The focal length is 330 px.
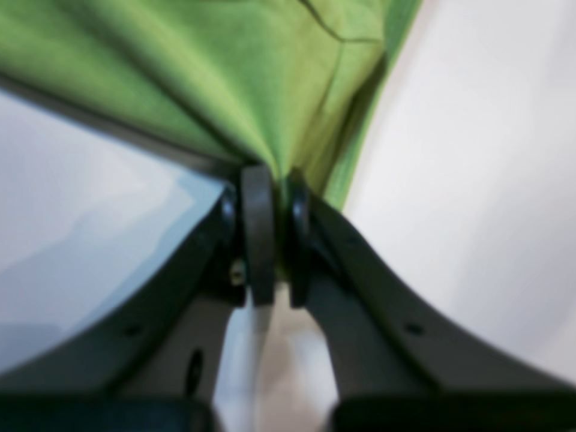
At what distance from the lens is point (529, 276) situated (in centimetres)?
14.5

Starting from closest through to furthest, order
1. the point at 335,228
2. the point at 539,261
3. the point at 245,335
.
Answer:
the point at 335,228 → the point at 245,335 → the point at 539,261

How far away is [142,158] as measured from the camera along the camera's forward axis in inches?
4.10

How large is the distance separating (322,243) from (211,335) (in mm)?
36

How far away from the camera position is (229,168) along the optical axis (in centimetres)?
10.7

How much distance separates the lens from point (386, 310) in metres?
0.061

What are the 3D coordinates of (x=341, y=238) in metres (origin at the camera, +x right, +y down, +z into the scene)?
(0.013, 0.006, 0.084)

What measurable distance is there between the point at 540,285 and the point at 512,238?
2.8 cm

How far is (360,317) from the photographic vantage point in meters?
0.065

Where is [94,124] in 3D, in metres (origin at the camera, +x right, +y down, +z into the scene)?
(-0.060, -0.028, 0.099)

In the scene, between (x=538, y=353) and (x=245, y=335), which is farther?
(x=538, y=353)

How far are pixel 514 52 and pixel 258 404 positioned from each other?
16.8 centimetres

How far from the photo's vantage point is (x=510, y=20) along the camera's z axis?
0.128 m

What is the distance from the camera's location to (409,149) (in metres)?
0.125

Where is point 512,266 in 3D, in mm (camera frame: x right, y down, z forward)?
(95, 22, 142)

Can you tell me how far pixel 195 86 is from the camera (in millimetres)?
96

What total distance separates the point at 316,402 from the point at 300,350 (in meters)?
0.023

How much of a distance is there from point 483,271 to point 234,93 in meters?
0.121

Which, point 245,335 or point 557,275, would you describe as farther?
point 557,275

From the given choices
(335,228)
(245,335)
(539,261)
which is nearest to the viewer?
(335,228)

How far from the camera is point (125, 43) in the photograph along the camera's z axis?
0.091 m

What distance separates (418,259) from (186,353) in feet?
0.321
